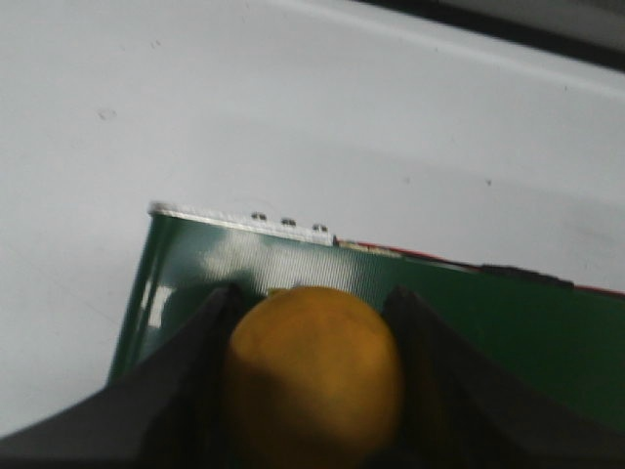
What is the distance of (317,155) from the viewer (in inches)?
11.48

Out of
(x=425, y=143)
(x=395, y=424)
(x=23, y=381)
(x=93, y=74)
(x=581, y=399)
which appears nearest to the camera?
(x=395, y=424)

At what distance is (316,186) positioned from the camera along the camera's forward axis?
0.943ft

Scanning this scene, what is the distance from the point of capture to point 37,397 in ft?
0.78

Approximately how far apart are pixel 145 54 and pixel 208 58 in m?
0.04

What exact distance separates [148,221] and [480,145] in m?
0.21

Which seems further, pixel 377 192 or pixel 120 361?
pixel 377 192

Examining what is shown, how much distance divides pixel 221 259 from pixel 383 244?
0.391 ft

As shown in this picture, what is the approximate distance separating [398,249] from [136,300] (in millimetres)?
149

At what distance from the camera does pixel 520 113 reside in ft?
1.06

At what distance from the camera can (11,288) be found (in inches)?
9.65

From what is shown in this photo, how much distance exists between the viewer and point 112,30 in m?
0.29

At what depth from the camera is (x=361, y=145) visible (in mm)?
298

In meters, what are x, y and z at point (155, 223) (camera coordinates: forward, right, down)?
(0.198, -0.065, 0.004)

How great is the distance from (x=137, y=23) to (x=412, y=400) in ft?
0.89

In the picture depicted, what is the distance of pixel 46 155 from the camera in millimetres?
262

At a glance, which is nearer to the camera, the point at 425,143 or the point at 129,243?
the point at 129,243

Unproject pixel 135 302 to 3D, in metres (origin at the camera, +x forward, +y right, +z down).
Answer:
(0.192, -0.071, 0.036)

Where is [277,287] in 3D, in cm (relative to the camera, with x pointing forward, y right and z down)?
(20.2, -1.5, 3.2)

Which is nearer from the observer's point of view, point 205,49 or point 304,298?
point 304,298

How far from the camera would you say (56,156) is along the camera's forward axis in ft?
0.86

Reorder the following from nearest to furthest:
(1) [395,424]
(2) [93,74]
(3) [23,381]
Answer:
1. (1) [395,424]
2. (3) [23,381]
3. (2) [93,74]

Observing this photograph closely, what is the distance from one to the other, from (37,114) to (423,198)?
8.95 inches
